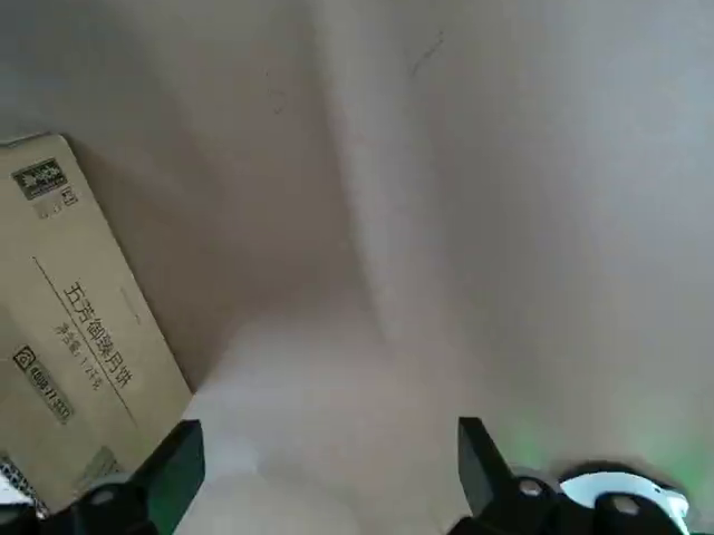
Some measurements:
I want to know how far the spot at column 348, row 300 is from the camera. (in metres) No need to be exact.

0.45 metres

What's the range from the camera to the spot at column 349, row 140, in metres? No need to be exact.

0.37 metres

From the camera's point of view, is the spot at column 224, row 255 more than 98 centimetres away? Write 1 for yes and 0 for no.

0

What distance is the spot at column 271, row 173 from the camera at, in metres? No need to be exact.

0.39 metres

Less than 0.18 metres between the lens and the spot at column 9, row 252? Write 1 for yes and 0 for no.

0

